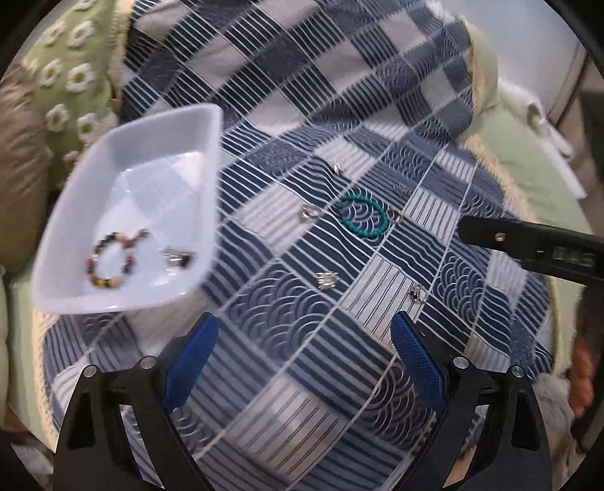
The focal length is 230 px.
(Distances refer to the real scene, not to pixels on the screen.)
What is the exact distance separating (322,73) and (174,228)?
33.1 cm

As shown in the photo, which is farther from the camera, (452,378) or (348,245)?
(348,245)

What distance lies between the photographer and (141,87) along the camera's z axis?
249 millimetres

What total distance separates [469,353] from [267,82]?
0.466 m

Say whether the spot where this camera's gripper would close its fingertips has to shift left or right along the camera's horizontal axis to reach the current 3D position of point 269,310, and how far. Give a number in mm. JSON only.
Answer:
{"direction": "left", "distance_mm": 28}

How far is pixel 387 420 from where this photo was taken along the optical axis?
5.93 inches

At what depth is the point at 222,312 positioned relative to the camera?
0.621 feet

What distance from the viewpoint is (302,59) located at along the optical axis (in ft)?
0.926

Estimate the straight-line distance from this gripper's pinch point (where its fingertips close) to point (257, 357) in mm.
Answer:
76

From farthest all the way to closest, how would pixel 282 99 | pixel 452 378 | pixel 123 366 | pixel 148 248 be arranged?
1. pixel 282 99
2. pixel 148 248
3. pixel 123 366
4. pixel 452 378

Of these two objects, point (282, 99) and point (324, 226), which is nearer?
point (324, 226)

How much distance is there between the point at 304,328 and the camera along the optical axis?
0.190m

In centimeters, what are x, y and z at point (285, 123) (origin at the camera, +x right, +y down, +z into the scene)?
(-2.8, -21.5, 35.1)

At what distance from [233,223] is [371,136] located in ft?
0.925

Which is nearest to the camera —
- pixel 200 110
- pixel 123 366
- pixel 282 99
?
pixel 123 366

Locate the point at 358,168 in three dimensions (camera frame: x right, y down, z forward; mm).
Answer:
(79, -116, 306)

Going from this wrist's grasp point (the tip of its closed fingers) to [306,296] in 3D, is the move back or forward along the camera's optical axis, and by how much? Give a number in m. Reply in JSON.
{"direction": "forward", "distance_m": 0.074}

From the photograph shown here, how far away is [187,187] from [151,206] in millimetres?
53

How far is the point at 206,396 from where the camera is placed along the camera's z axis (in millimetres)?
151

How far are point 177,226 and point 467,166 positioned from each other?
18.47 inches

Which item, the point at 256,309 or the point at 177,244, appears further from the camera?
the point at 177,244

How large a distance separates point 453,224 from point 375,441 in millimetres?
276

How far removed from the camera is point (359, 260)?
229 mm

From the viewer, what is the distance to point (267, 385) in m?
0.163

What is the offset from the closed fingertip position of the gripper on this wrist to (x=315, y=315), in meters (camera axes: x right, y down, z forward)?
(0.012, 0.021, 0.066)

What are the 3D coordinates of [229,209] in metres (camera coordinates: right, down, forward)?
(-0.081, -0.047, 0.249)

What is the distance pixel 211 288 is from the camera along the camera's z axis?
0.199 meters
